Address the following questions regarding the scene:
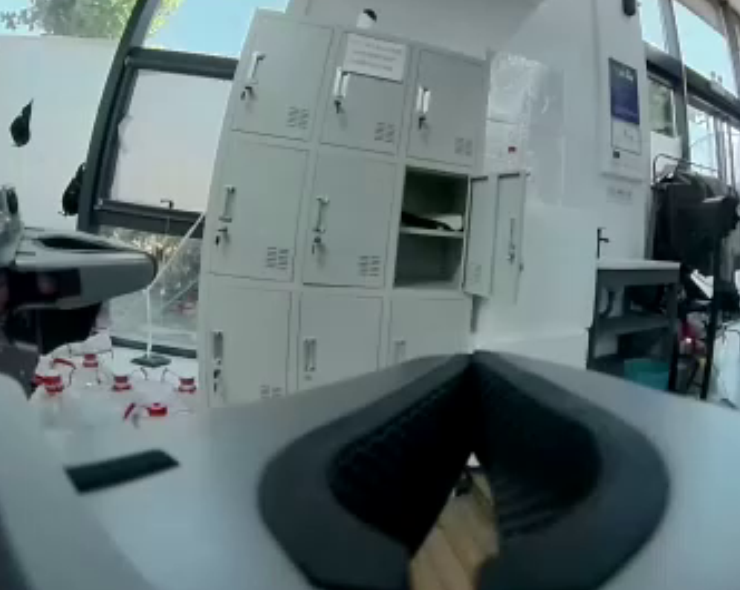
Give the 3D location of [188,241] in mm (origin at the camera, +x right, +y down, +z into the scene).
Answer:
(-1025, -247, 1889)

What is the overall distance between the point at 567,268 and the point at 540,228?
216 mm

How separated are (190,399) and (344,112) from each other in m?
1.522

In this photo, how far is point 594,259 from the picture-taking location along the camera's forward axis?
1.162m

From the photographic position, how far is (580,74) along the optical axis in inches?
57.52

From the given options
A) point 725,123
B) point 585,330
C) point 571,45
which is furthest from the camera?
point 725,123

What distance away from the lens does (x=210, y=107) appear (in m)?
1.637

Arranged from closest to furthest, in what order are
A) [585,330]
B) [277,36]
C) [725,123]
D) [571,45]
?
[277,36] → [585,330] → [571,45] → [725,123]

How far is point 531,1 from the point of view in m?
1.323

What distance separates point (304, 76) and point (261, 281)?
2.222 ft

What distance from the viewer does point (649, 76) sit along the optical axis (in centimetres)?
180.2

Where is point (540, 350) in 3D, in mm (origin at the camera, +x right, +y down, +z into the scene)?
(619, 240, 1191)

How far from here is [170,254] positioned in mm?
1853

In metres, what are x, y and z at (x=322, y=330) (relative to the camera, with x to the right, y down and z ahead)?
(-0.154, 0.116, 1.155)

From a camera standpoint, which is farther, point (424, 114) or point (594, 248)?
point (594, 248)

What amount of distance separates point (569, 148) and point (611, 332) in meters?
1.073

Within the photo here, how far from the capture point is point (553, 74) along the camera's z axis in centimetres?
110.0

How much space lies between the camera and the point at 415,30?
135.1cm

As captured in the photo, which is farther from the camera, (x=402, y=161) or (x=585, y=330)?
(x=585, y=330)

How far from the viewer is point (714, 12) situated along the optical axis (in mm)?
1696

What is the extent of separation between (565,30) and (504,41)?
0.515 metres

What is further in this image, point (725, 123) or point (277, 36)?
point (725, 123)

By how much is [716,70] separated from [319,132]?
445.5 cm
